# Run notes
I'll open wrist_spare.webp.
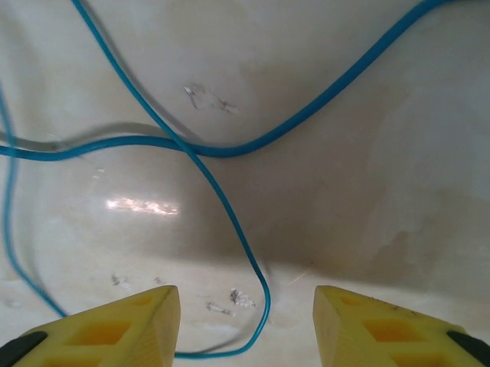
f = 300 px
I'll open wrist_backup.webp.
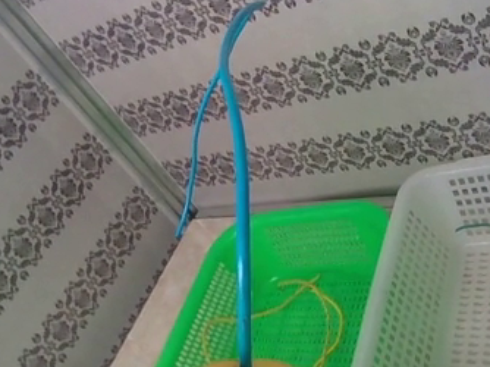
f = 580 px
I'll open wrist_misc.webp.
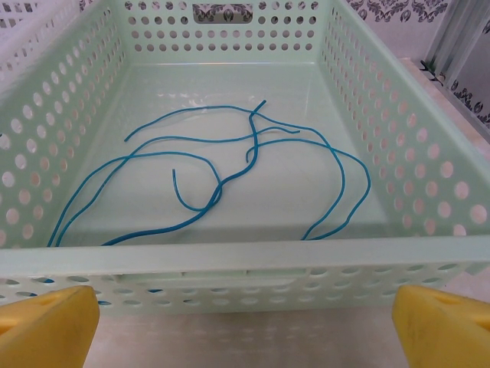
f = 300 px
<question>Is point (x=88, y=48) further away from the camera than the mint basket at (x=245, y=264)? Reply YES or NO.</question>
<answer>YES</answer>
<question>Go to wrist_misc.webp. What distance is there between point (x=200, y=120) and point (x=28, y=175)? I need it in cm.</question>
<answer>15.6</answer>
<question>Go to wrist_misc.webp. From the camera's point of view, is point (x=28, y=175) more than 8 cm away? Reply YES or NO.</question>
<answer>YES</answer>
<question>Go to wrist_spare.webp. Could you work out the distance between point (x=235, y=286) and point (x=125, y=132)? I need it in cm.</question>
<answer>6.6</answer>
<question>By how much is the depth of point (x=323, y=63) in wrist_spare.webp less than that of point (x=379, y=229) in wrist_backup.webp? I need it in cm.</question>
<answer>58.9</answer>
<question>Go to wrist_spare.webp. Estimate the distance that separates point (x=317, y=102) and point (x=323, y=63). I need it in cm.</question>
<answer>1.0</answer>
